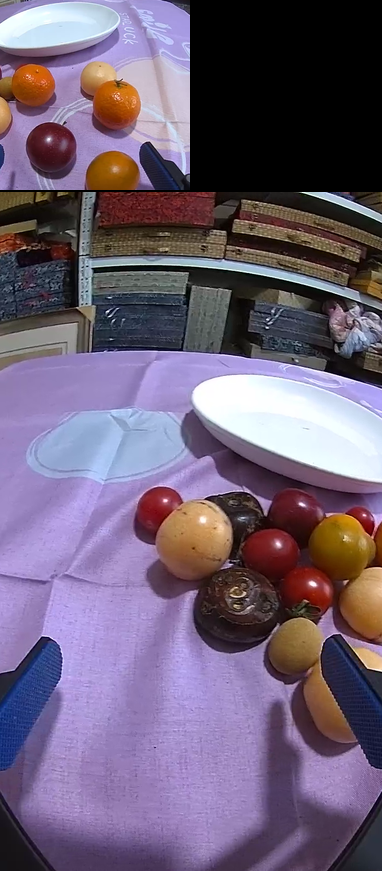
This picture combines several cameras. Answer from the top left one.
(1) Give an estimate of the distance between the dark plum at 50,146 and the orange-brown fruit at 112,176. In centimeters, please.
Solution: 4.8 cm
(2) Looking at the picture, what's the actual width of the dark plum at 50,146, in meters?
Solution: 0.040 m
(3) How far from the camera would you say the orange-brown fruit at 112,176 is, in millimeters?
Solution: 96 mm
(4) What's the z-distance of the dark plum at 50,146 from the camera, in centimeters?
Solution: 11.6 cm
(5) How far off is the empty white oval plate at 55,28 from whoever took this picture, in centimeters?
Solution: 32.8 cm
